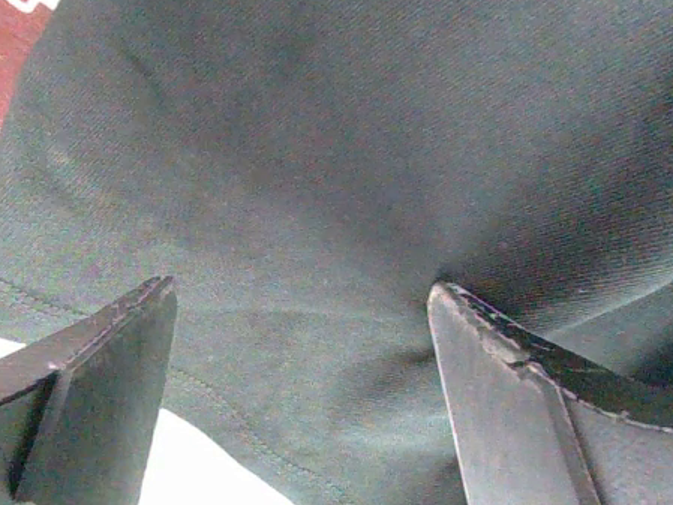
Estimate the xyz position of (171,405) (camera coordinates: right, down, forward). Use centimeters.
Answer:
(-6.4, 5.9, 22.7)

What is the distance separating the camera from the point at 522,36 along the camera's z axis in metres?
0.109

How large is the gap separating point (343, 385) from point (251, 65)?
10.5 cm

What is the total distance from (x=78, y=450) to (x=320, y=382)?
0.356 ft

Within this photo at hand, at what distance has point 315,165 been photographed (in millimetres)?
140

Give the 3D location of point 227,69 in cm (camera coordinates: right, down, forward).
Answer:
(-2.5, -4.1, 12.9)

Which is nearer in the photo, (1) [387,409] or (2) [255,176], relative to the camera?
(2) [255,176]

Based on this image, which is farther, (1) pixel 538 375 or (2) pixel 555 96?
(2) pixel 555 96

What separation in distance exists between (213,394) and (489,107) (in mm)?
147

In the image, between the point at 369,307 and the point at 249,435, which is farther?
the point at 249,435

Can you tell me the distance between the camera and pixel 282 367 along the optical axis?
0.193 metres

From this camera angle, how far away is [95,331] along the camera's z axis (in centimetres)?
10.4

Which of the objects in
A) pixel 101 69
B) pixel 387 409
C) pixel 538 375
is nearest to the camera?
pixel 538 375

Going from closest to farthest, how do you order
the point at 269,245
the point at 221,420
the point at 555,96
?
the point at 555,96 → the point at 269,245 → the point at 221,420

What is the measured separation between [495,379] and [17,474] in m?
0.075

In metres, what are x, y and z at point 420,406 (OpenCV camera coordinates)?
(0.025, 0.047, 0.180)

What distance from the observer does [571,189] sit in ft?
0.407

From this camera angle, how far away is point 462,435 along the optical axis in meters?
0.126

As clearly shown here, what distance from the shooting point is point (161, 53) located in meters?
0.129

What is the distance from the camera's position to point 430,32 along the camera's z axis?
0.113m

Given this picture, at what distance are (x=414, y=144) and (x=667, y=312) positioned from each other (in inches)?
2.79

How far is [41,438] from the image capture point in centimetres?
7.6
